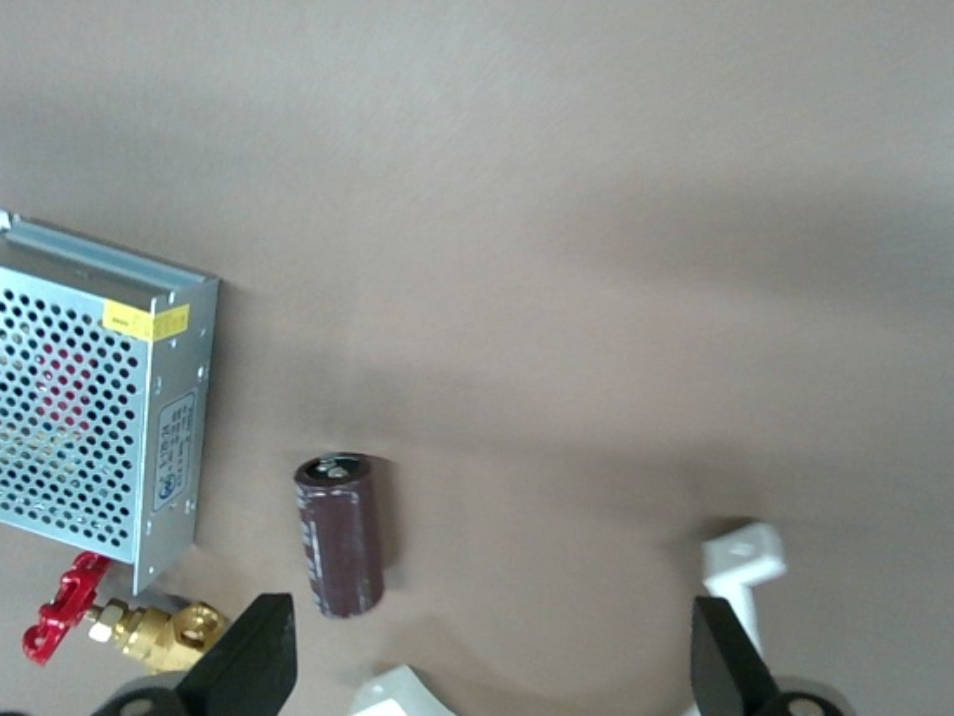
direction to move the perforated metal box located at 77,405 to reach the capacitor, left or right: right
Which way the capacitor moves to reach the brass valve, left or right in the image: left.
For the perforated metal box located at 77,405 versus the capacitor in the camera frame, the vertical direction is up.
Sliding the perforated metal box located at 77,405 over to the brass valve would move it in the image in this vertical direction: down.
